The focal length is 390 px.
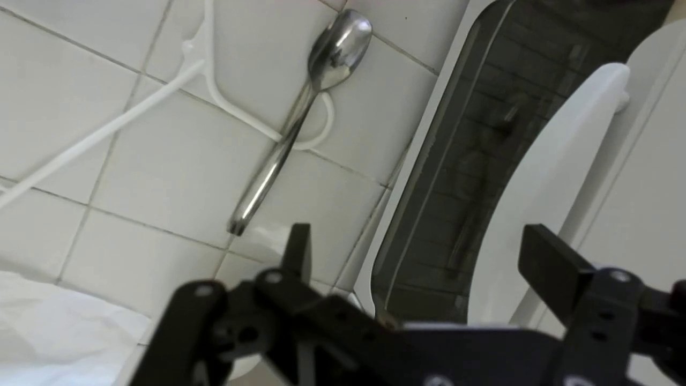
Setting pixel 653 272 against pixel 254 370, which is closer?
pixel 653 272

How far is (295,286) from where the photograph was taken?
0.365 feet

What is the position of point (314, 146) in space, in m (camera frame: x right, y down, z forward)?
(-0.026, -0.041, 0.342)

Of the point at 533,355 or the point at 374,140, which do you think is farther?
the point at 374,140

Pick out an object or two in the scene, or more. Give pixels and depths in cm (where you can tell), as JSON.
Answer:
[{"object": "worktop", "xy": [156, 199], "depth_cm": 31.9}, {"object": "spoon", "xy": [275, 159], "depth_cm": 33.0}, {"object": "white hanger", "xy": [110, 127]}]

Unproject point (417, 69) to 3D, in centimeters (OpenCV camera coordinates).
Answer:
(6.5, -11.0, 34.7)

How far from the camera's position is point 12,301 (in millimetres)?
307

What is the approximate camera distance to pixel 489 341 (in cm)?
9.1

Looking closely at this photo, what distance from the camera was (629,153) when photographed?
173 millimetres

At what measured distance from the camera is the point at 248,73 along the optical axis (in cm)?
30.8

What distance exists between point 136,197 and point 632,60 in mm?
332

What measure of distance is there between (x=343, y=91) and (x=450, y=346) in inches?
10.85

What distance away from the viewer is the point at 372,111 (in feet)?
1.14

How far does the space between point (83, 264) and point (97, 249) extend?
0.65 inches

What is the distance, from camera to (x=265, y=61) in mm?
309

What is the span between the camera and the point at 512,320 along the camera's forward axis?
0.20m

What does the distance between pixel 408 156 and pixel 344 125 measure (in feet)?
0.20

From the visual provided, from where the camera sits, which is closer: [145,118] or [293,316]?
[293,316]
